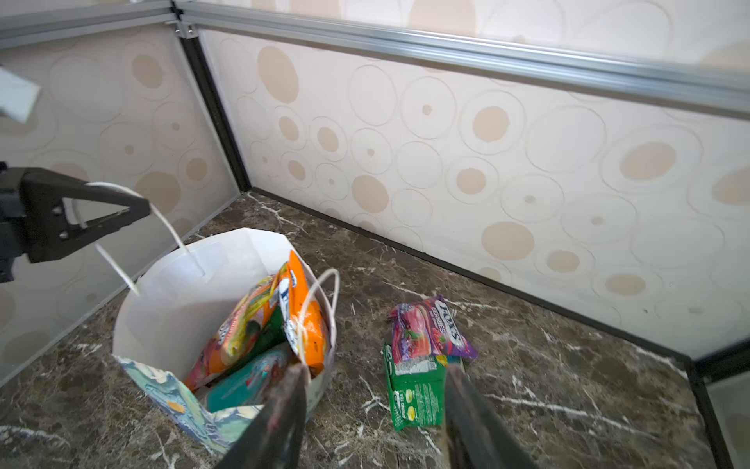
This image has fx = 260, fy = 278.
Prompt: Pushing the orange snack packet at <293, 282> over toward the green packet at <415, 376>: right or left, camera view?
(a) left (b) right
Response: b

Prompt: If the picture were rotated 270 degrees clockwise, would the green packet at <415, 376> appear below or above the orange snack packet at <293, 282>?
(a) below (b) above
Response: b

Prompt: In a y-up frame laid over the photo, is the y component of the offset vector from the green packet at <415, 376> toward the orange snack packet at <293, 282> positive or negative?
(a) negative (b) positive
Response: b

